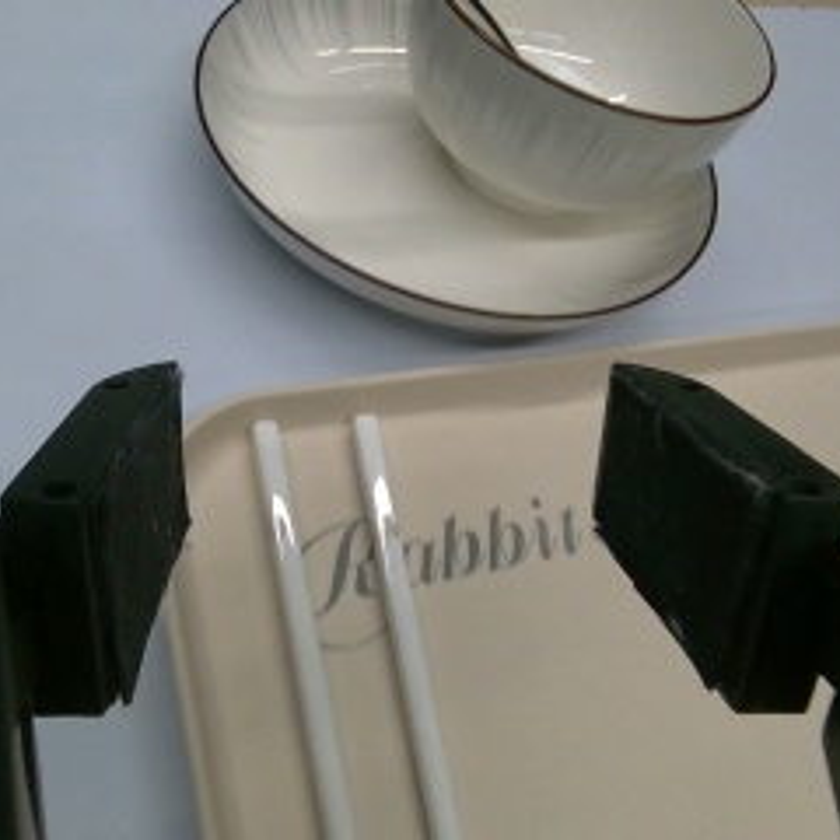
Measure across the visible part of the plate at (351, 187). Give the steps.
Actual size ~ 16.6 cm
Edges: (200, 49), (652, 296)
Size in pixels = sqrt((652 - 200)**2 + (296 - 49)**2) = 515 px
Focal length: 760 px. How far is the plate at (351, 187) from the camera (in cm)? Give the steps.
Depth = focal length * actual size / size in pixels = 760 * 16.6 / 515 = 24.5 cm
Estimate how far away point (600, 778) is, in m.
0.179
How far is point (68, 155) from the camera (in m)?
0.255
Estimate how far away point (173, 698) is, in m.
0.172
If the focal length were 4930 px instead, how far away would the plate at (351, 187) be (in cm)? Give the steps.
Depth = focal length * actual size / size in pixels = 4930 * 16.6 / 515 = 158.9 cm
